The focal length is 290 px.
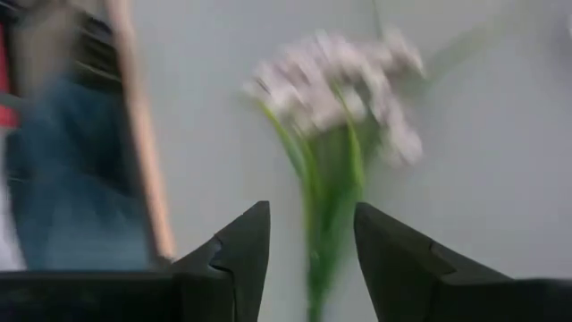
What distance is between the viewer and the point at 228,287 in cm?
5.3

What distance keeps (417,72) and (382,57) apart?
26mm

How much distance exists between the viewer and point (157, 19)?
0.303m

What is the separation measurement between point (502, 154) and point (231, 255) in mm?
189

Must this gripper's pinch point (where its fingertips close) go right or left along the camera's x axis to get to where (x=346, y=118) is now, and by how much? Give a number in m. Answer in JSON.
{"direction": "right", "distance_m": 0.030}

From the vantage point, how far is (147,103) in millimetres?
297

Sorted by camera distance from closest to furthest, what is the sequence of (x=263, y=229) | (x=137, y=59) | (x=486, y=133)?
1. (x=263, y=229)
2. (x=486, y=133)
3. (x=137, y=59)

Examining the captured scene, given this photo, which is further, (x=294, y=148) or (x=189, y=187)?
(x=189, y=187)

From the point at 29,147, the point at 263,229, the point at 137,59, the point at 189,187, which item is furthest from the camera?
the point at 29,147

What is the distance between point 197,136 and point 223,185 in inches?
2.19

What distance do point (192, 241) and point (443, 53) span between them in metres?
0.253

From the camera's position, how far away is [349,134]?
0.655 ft

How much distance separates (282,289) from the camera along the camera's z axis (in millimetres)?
226

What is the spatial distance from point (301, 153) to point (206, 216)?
107 millimetres

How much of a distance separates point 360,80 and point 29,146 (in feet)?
1.903

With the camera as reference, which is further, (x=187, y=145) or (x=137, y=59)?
(x=137, y=59)

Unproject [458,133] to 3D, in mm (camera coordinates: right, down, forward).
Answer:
(113, -19, 190)

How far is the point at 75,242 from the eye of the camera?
48.7 cm

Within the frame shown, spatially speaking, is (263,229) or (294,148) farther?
(294,148)

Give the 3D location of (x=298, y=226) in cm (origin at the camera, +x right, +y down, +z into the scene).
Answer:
(0.8, 5.0, 22.6)

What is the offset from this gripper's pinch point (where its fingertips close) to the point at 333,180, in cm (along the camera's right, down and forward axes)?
(2.2, -0.6, 9.2)

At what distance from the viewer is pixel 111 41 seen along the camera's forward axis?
302mm

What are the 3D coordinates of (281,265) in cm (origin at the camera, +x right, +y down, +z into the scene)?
(-0.5, 8.1, 22.8)

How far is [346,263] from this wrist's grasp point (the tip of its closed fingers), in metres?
0.113

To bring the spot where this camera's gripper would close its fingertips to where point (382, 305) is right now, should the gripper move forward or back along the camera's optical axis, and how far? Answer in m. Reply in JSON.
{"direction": "back", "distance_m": 0.027}

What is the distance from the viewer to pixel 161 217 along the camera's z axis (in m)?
0.279

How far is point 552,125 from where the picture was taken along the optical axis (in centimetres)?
17.2
